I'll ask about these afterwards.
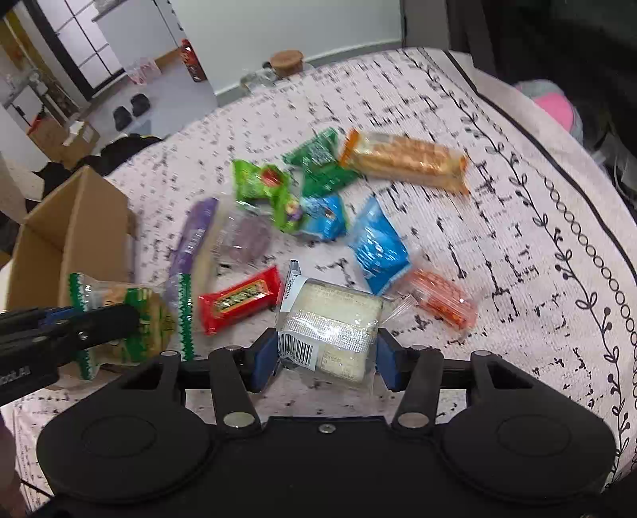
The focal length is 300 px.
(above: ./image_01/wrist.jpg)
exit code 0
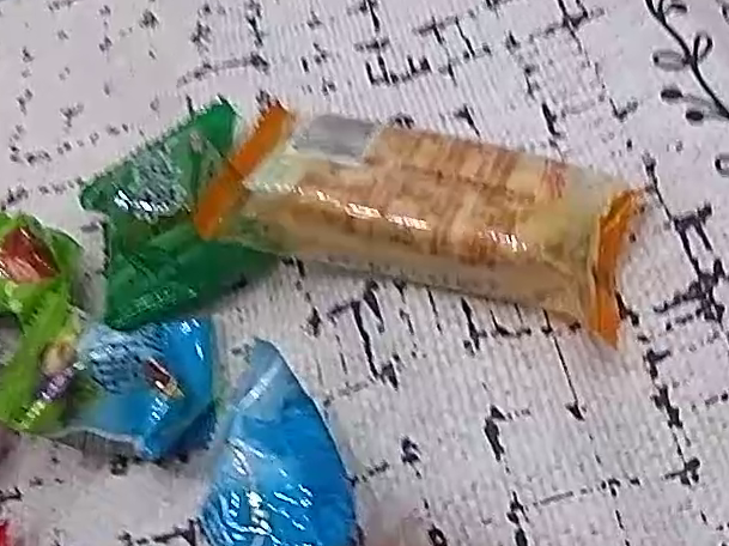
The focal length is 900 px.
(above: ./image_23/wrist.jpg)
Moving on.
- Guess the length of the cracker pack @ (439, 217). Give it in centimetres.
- 10.2 cm
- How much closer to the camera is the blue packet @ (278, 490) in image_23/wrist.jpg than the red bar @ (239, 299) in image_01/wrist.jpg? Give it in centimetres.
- 2.8 cm
